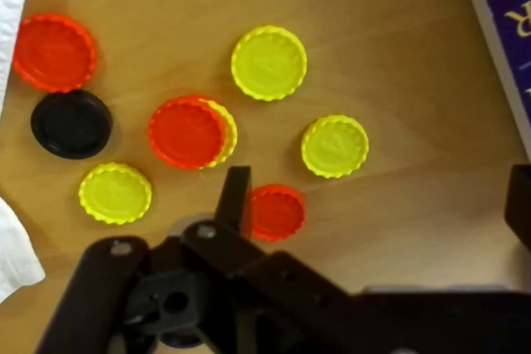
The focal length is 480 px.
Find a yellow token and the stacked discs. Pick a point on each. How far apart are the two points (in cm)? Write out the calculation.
Yellow token: pixel (229, 135), depth ≈ 20.8 cm
Stacked discs: pixel (185, 132), depth ≈ 20.1 cm
Difference across the image ≈ 1.8 cm
Depth difference = 20.8 - 20.1 = 0.7 cm
Distance = √(difference across the image² + depth difference²) = √(1.8² + 0.7²) = 1.9 cm
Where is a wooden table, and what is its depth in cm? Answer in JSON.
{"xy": [394, 1], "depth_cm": 19.7}
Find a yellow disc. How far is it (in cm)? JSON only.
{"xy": [268, 62], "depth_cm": 20.0}
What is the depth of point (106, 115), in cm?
20.3
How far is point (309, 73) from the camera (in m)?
0.209
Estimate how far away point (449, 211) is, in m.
0.257
